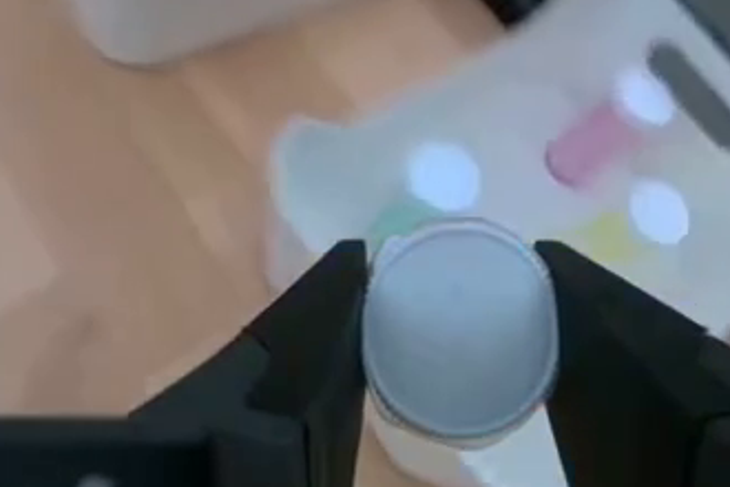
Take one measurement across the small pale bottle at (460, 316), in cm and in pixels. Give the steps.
Real span ~ 3.1 cm
Endpoints: (460, 218), (460, 450)
Span in the image = 450 - 218 = 232 px
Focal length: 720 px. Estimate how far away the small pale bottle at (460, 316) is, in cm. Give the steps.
Distance = focal length * real span / span in the image = 720 * 3.1 / 232 = 9.6 cm
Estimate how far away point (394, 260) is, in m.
0.10
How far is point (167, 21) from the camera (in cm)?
27.4
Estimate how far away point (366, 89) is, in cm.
35.0
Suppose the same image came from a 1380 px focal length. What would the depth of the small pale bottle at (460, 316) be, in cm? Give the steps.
Distance = focal length * real span / span in the image = 1380 * 3.1 / 232 = 18.4 cm
